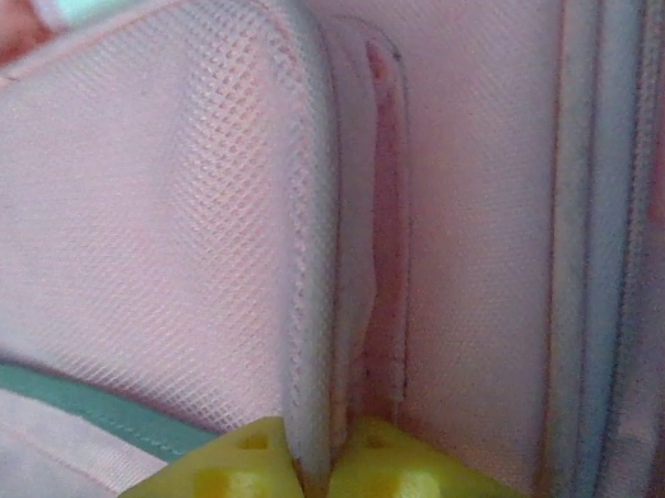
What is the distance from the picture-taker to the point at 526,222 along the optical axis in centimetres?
8.6

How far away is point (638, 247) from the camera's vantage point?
79mm

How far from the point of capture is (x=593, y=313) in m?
0.082

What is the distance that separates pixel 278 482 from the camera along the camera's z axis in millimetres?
68

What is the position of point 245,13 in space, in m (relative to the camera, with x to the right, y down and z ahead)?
(-0.015, -0.039, 0.083)

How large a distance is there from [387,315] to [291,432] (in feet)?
0.095

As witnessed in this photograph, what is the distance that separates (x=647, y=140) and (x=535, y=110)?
17 mm

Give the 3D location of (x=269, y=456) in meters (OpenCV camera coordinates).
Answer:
(-0.010, 0.031, 0.074)

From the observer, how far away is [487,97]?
0.087m

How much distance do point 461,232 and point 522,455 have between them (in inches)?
1.63

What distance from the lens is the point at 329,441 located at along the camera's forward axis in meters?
0.077

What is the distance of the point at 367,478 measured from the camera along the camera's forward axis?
0.070 m

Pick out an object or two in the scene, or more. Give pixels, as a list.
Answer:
- student bag (120, 243)

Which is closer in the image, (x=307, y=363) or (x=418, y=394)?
(x=307, y=363)

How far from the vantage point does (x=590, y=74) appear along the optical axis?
7.8cm

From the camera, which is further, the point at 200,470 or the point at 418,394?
the point at 418,394
